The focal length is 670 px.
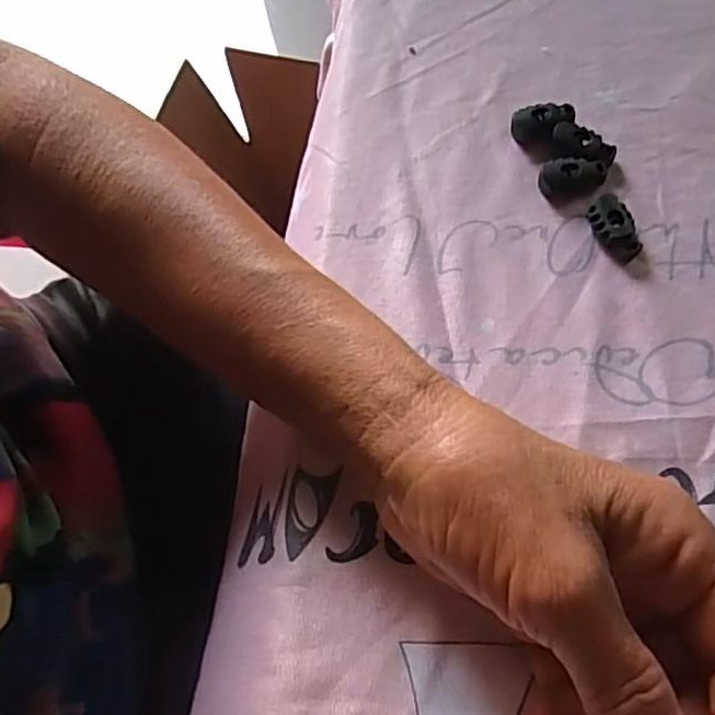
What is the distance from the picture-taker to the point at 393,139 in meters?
0.308

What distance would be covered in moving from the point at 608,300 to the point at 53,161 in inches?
8.38

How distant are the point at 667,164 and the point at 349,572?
22.2cm

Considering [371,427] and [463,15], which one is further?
[463,15]

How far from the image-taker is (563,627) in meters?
0.161

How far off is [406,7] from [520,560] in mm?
283

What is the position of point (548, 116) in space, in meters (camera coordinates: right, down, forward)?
(0.087, -0.107, 0.292)

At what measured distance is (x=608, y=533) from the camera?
6.90 inches

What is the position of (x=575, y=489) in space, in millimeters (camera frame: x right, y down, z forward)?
(60, 36, 173)

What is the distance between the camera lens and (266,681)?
226 millimetres

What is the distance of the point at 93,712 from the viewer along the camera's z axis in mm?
245

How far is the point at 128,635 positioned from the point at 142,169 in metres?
0.177

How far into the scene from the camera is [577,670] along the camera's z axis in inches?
6.47

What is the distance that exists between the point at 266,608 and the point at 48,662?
71 mm

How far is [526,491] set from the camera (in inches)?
6.64

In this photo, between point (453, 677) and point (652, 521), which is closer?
point (652, 521)

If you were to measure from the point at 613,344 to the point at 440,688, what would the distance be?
143mm

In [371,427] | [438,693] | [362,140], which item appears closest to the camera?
[371,427]

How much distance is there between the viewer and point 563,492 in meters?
0.171

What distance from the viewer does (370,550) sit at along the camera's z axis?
238mm

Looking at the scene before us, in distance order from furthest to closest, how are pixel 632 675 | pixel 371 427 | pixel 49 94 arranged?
pixel 49 94
pixel 371 427
pixel 632 675

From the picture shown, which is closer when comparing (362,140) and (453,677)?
(453,677)

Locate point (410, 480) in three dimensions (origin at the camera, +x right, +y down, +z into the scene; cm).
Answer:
(1.6, 3.4, 18.4)
